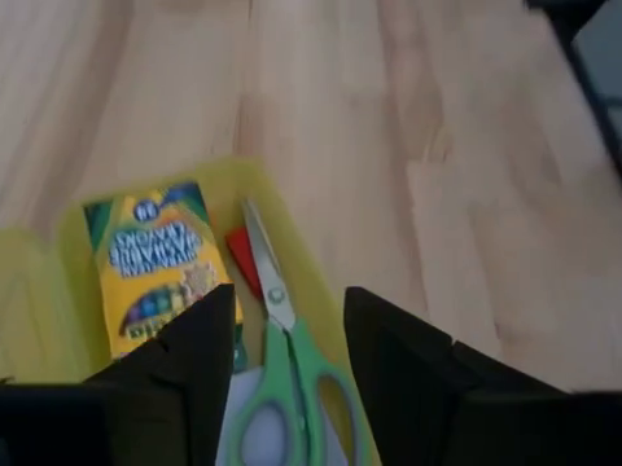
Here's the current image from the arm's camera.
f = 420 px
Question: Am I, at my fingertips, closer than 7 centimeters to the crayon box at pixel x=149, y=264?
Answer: no

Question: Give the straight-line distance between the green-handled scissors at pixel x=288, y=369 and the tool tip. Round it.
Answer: 15 centimeters

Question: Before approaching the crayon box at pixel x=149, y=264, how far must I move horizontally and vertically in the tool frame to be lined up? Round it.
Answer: left: 7 centimeters, down: 4 centimeters

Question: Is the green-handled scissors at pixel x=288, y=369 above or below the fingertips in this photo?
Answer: below

